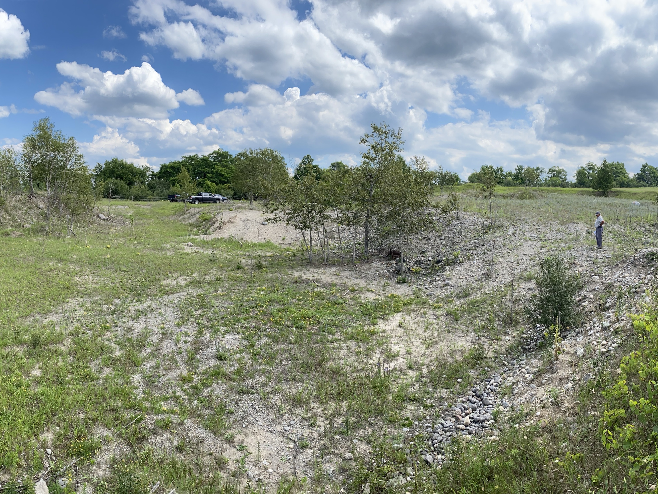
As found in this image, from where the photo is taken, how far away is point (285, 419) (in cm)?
894

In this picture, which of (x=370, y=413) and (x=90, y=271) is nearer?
(x=370, y=413)

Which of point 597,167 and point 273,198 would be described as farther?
point 597,167

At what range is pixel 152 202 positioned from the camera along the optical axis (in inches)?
2988

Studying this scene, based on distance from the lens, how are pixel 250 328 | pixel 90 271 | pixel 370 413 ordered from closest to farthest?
pixel 370 413, pixel 250 328, pixel 90 271

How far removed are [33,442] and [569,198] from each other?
6322 cm

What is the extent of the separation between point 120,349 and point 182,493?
6.16 metres

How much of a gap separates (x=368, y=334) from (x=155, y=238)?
27.5 m

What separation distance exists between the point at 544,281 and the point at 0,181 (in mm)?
44744

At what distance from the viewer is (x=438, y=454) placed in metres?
7.91

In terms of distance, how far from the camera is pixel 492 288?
1780 centimetres

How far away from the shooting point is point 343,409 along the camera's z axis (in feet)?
30.4

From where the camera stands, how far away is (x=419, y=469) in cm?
750

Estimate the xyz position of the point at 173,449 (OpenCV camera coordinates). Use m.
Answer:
(-2.42, 3.10, 7.65)

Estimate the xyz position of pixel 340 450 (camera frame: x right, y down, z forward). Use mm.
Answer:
(125, 3161, 7971)

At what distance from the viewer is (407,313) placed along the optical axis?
1610 centimetres

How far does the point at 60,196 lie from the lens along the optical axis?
39779 millimetres

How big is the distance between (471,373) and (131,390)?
22.8ft

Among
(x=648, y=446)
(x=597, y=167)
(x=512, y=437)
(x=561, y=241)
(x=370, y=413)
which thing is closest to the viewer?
(x=648, y=446)

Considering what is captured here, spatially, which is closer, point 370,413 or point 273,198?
point 370,413

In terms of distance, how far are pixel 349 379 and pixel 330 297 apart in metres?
8.04

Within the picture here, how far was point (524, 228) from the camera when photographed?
106 ft

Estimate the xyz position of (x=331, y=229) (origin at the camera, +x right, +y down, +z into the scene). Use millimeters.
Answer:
(-109, -1263, 37921)
